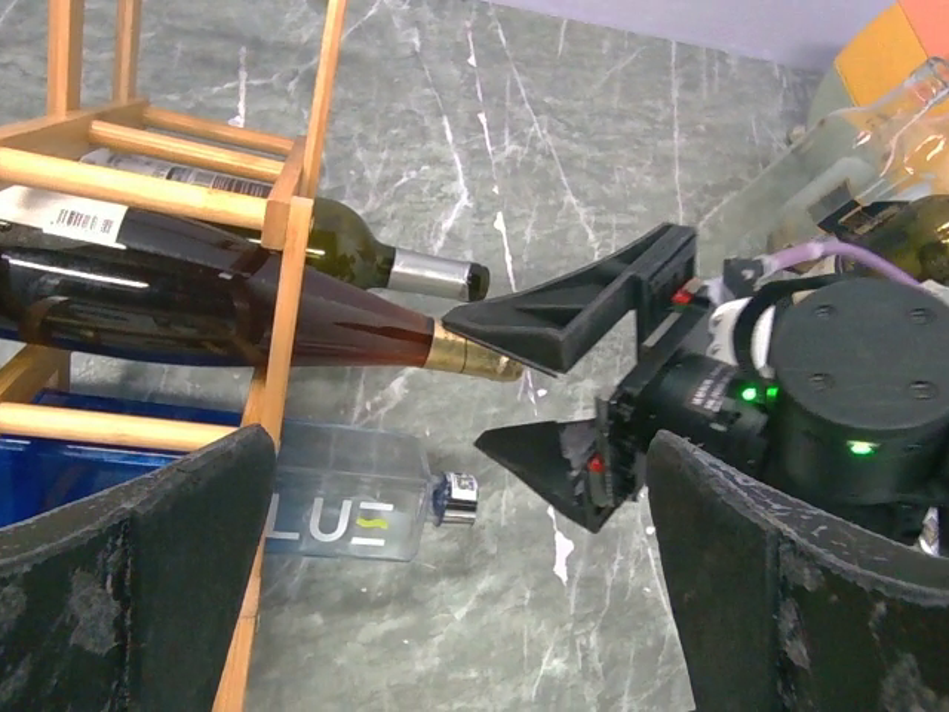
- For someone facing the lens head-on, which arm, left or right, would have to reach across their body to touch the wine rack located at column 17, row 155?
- Left
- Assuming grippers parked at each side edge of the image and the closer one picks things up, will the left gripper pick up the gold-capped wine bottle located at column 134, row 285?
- Yes
